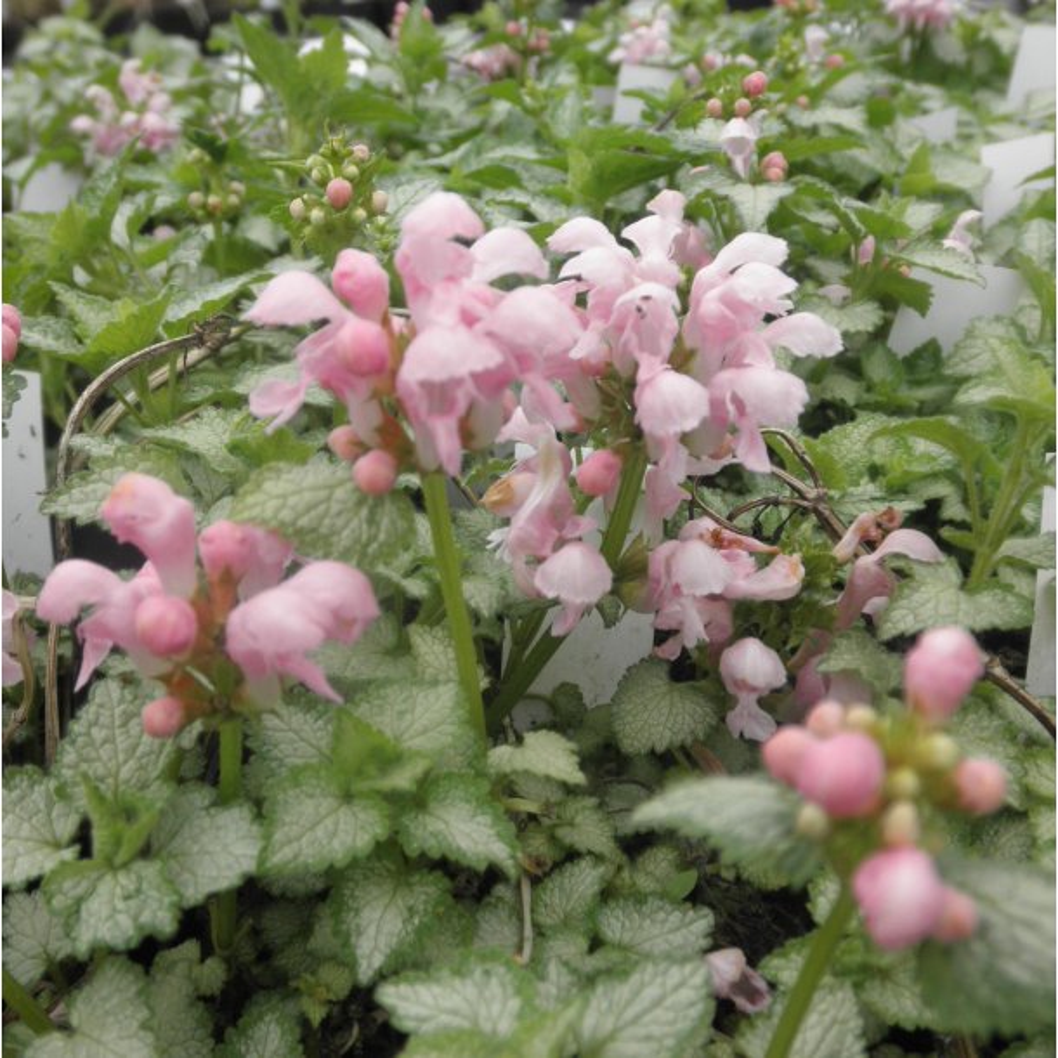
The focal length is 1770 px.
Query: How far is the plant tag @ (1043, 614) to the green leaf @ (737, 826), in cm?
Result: 11
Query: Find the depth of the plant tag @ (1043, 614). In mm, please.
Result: 293
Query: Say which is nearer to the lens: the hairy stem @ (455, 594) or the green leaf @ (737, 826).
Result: green leaf
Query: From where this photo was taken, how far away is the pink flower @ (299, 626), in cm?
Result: 23
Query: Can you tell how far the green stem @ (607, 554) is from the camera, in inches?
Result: 11
